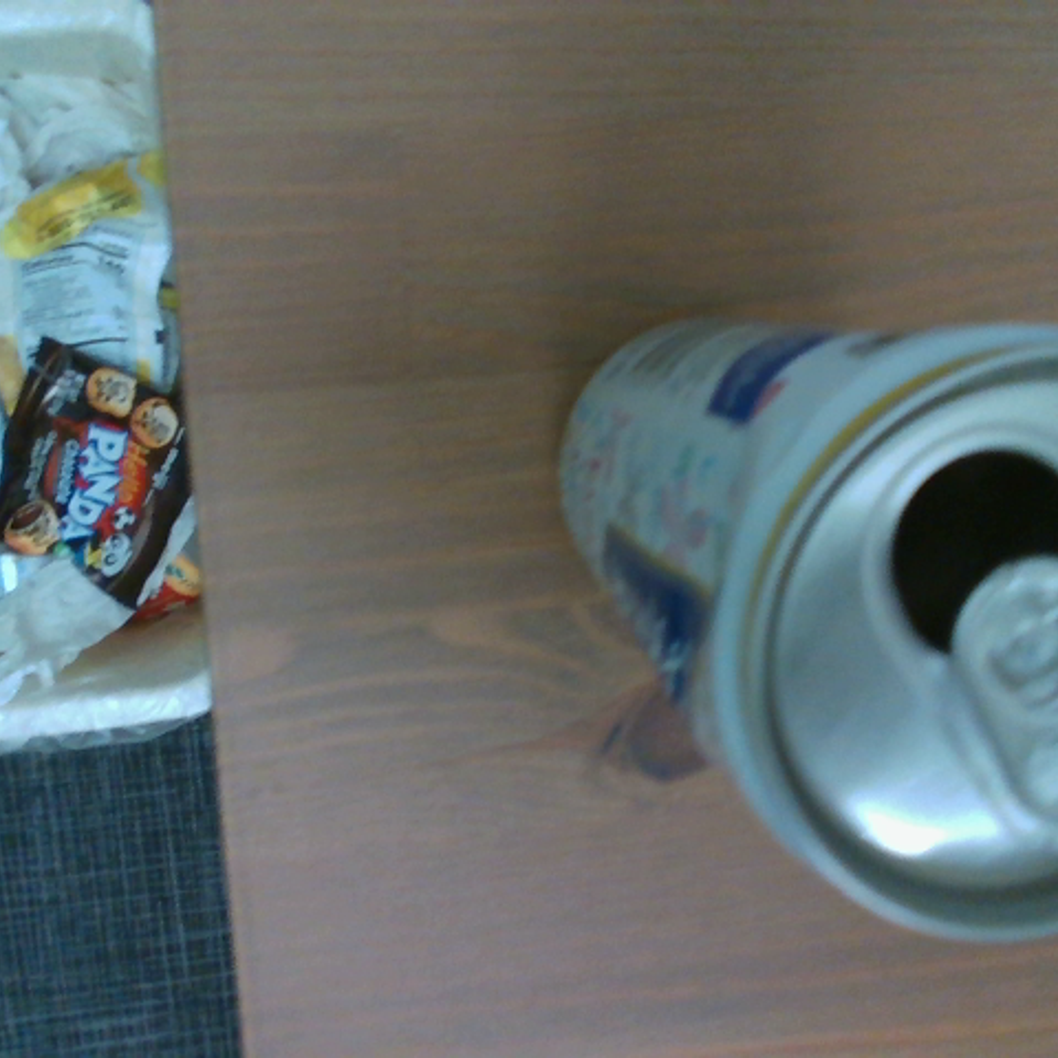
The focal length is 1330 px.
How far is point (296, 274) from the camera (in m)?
0.247
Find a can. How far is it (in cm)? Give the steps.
Pixel: (922, 571)
Edges: (899, 336), (899, 922)
Size in the image = 922 - 336 = 586 px
Real size ≈ 5.6 cm
Depth = focal length · real size / size in the image = 1330 · 5.6 / 586 = 12.7 cm
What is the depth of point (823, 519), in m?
0.124
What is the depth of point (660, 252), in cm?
25.4
